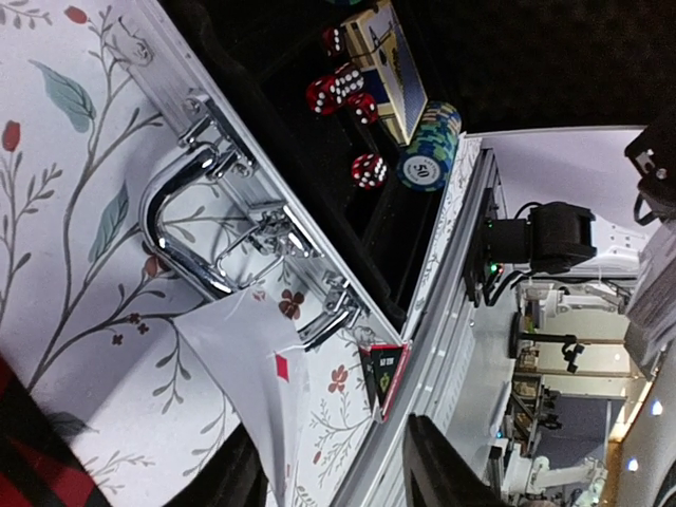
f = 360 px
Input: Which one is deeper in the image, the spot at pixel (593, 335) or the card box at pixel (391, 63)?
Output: spot at pixel (593, 335)
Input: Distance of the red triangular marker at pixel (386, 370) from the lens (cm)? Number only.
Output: 23.5
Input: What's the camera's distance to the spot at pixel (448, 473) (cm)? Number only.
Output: 6.2
